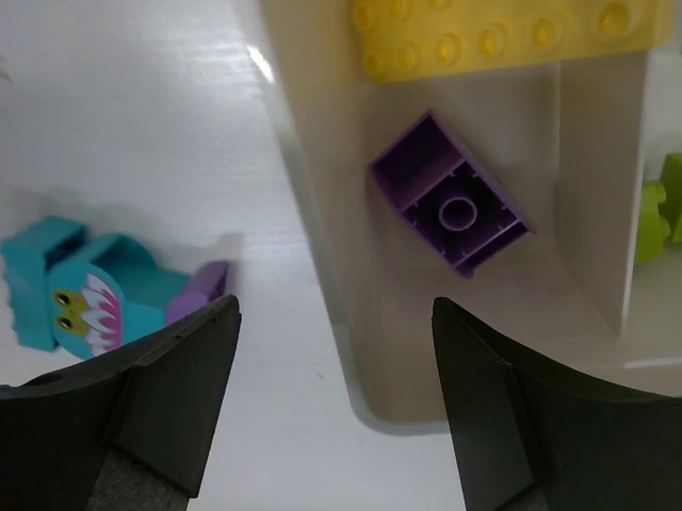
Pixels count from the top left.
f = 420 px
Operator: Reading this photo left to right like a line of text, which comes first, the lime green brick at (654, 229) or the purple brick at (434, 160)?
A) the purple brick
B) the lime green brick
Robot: A)
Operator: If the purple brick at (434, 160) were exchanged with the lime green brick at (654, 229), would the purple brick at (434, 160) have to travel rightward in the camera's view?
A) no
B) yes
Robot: B)
